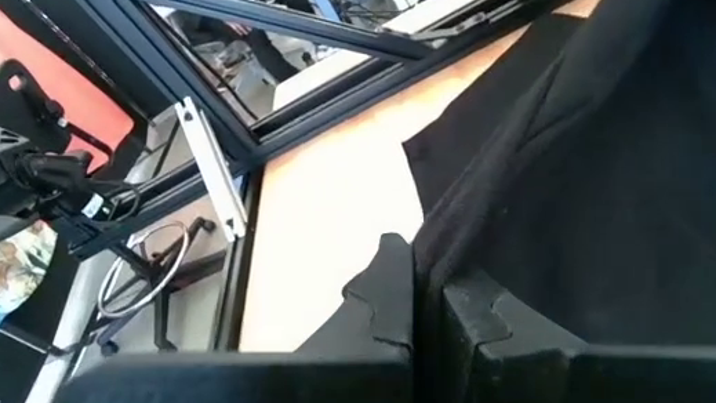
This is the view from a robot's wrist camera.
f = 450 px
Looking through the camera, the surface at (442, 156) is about 36 centimeters away.
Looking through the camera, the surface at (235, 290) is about 38 centimeters away.
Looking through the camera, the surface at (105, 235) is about 51 centimeters away.
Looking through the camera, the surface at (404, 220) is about 34 centimeters away.
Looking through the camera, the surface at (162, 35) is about 41 centimeters away.
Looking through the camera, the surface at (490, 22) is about 43 centimeters away.
